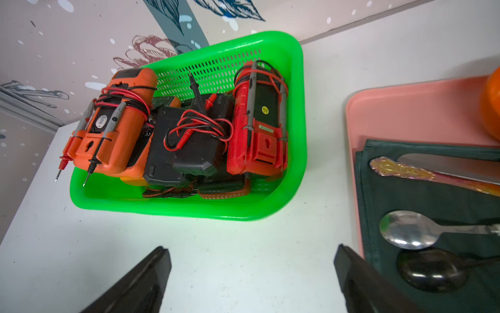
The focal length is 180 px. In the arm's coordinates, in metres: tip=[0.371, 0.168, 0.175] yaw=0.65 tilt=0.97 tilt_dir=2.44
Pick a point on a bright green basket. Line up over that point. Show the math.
Bright green basket: at (189, 210)
Where the gripper would land: (288, 253)
Gap right in the image ≈ -0.095 m
Gap up in the image ≈ 0.039 m
Image right, in the arm's axes = (cos(yaw), sin(yaw)) = (cos(0.65), sin(0.65)) = (0.796, 0.605)
Image up, in the arm's axes = (-sin(yaw), cos(yaw)) = (-0.605, 0.796)
Move = gap right × image right + gap up × image up = -0.095 × (0.796, 0.605) + 0.039 × (-0.605, 0.796) = (-0.099, -0.026) m
Target = tip + move = (0.371, 0.168) + (-0.099, -0.026) = (0.272, 0.142) m
Length of the move = √((-0.099)² + (-0.026)²) = 0.102 m
Lined up before moving (within 0.02 m)? 0.102 ≥ 0.02, so no
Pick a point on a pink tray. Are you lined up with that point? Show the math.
Pink tray: at (406, 108)
Where the gripper would land: (288, 253)
Gap right in the image ≈ 0.188 m
Gap up in the image ≈ 0.178 m
Image right, in the arm's axes = (cos(yaw), sin(yaw)) = (cos(0.65), sin(0.65)) = (0.796, 0.605)
Image up, in the arm's axes = (-sin(yaw), cos(yaw)) = (-0.605, 0.796)
Move = gap right × image right + gap up × image up = 0.188 × (0.796, 0.605) + 0.178 × (-0.605, 0.796) = (0.042, 0.255) m
Target = tip + move = (0.371, 0.168) + (0.042, 0.255) = (0.413, 0.423) m
Length of the move = √(0.042² + 0.255²) = 0.258 m
Lined up (within 0.02 m)? 0.258 ≥ 0.02, so no
